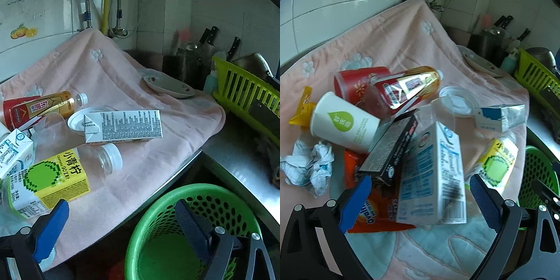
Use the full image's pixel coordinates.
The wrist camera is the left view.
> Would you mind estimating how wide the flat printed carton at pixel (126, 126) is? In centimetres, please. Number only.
4
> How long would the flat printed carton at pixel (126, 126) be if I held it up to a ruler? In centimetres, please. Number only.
11
